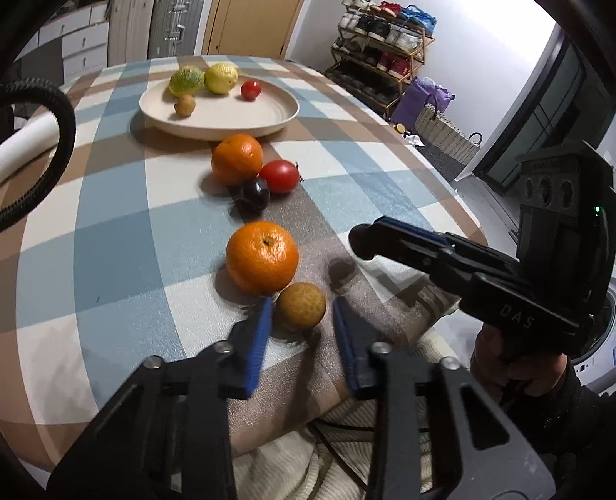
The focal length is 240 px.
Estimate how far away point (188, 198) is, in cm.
16.4
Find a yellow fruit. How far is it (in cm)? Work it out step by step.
Pixel: (300, 304)
Endpoints: (275, 306), (325, 306)
Size in pixels = 325 - 275 = 50 px
True size ≈ 2.6 cm
Depth = focal length * true size / size in pixels = 240 * 2.6 / 50 = 12.5 cm
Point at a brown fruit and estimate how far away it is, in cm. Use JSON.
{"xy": [184, 105], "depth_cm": 20.7}
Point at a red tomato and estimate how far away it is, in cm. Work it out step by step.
Pixel: (281, 174)
Endpoints: (270, 161), (292, 190)
Size in pixels = sqrt((292 - 270)^2 + (190 - 161)^2) = 36 px
True size ≈ 2.8 cm
Depth = focal length * true size / size in pixels = 240 * 2.8 / 36 = 18.7 cm
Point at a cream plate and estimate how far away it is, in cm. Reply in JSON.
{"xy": [219, 117], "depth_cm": 24.0}
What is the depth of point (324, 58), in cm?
189.1
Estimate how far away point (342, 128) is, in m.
0.323
